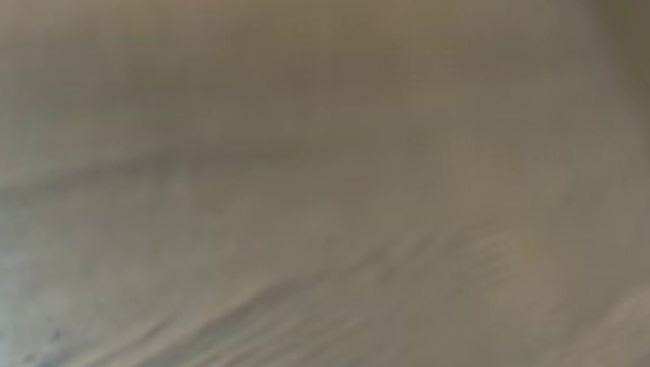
camera to the surface at column 308, row 5 distance pls -> 24.6 inches
camera to the surface at column 490, row 121 distance pls -> 28.8 inches
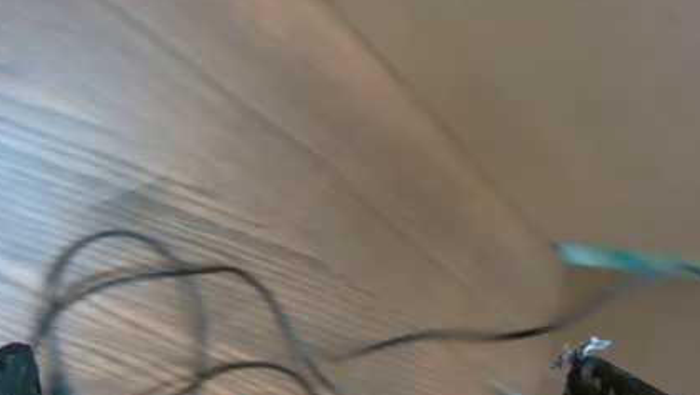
camera to the surface at column 170, row 80 distance pls -> 17.8 inches
camera to the surface at column 325, row 149 distance pls -> 23.3 inches
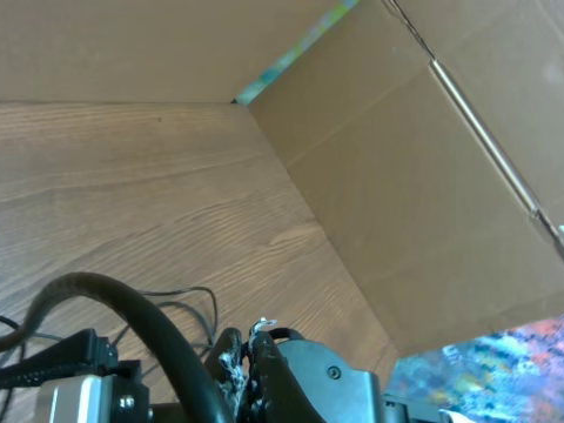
camera to the surface at column 79, row 269 distance pls -> 19.7 inches
camera to the surface at column 107, row 159 distance pls -> 24.6 inches
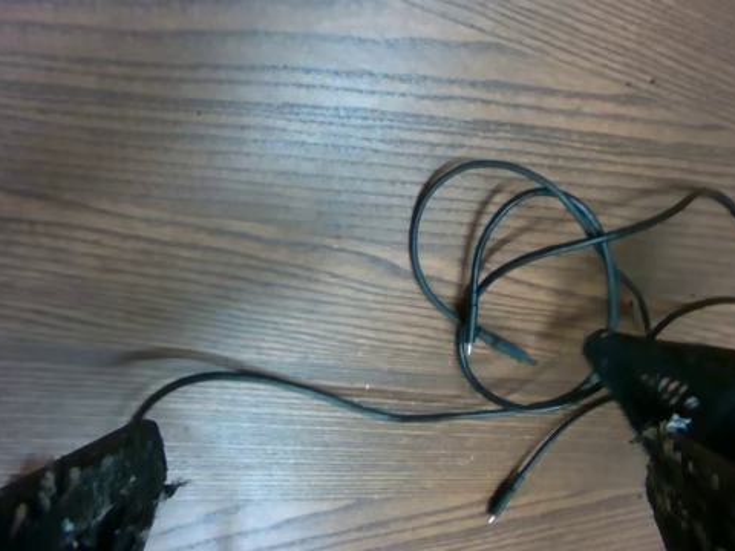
camera to the surface at column 221, row 357 distance pls -> 10.7 inches
camera to the surface at column 245, row 339 distance pls -> 10.7 inches
